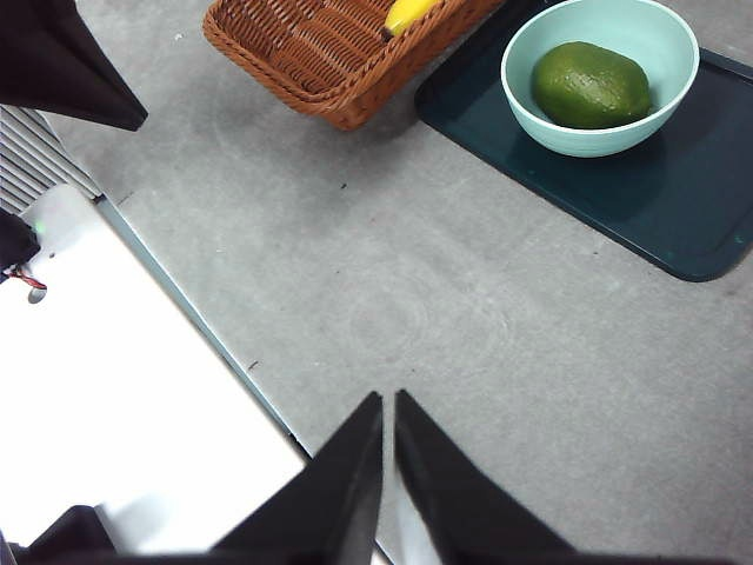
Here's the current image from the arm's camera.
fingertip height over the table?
About 216 mm

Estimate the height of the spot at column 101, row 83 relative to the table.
About 177 mm

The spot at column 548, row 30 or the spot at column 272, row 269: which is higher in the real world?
The spot at column 548, row 30

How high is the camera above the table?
About 336 mm

